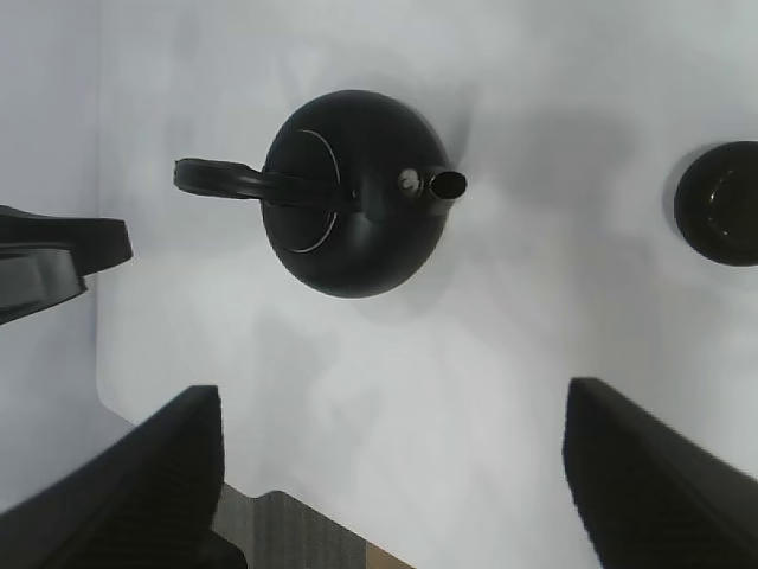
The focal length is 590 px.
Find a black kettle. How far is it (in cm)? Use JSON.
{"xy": [357, 189], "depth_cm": 31.1}
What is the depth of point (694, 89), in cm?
28.3
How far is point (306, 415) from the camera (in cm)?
46.1
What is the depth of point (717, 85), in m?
0.277
